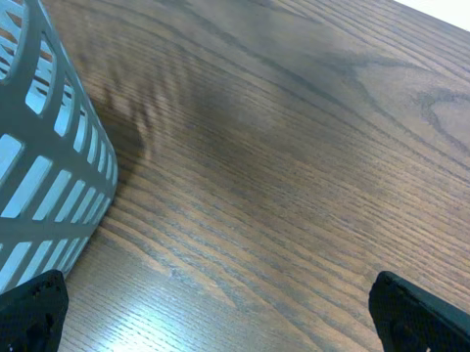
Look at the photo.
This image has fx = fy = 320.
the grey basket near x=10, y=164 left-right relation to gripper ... Left
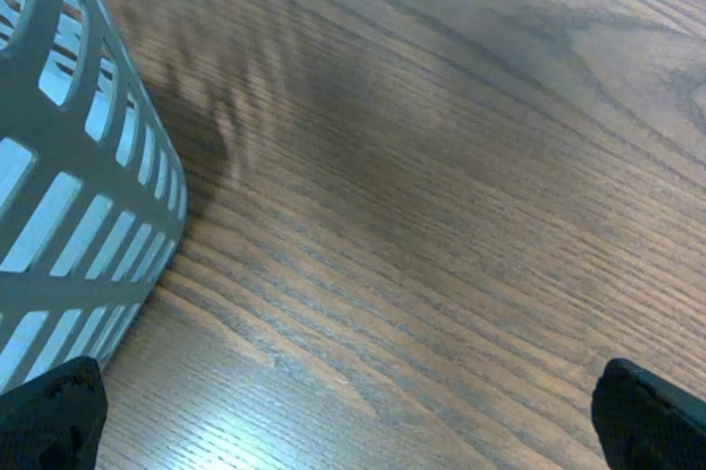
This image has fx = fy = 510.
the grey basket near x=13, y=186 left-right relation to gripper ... Left
